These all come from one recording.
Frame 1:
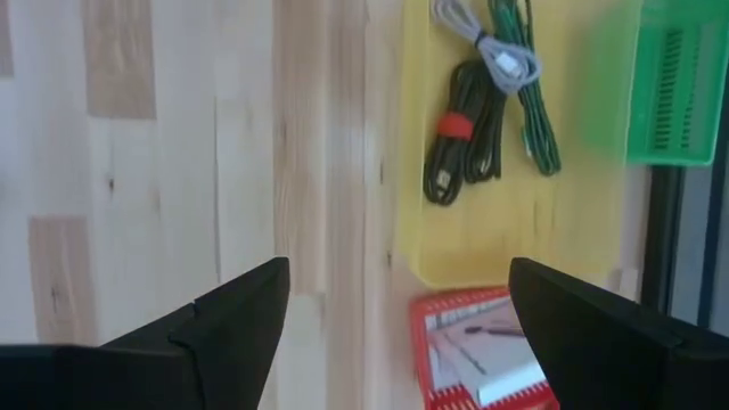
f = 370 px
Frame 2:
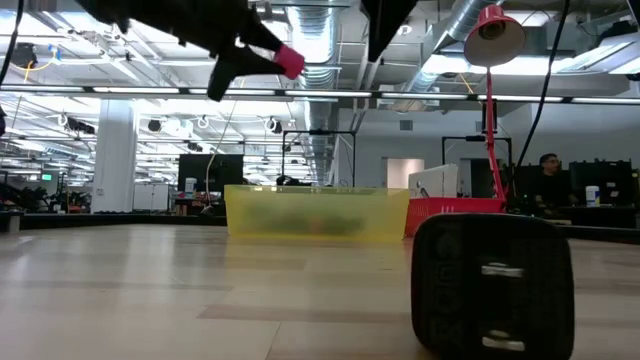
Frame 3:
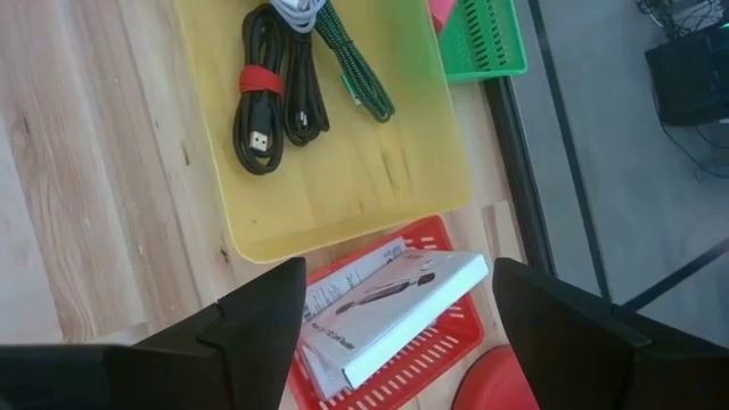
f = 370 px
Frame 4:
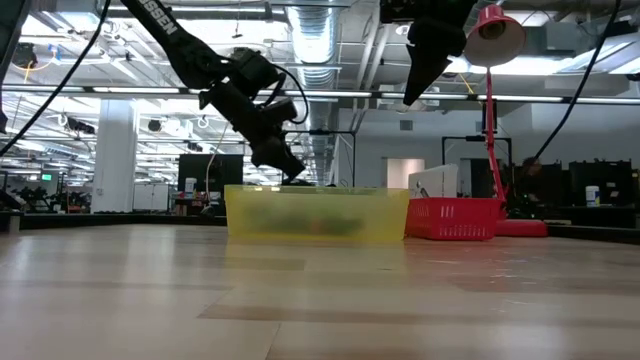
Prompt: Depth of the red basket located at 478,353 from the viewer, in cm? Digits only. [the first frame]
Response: 29.0

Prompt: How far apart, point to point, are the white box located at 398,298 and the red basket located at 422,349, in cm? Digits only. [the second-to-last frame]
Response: 9.1

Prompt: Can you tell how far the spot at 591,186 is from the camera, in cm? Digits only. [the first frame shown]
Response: 33.8

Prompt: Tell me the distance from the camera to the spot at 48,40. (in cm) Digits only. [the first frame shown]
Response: 26.4

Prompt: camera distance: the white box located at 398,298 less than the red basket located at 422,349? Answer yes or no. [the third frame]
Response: yes

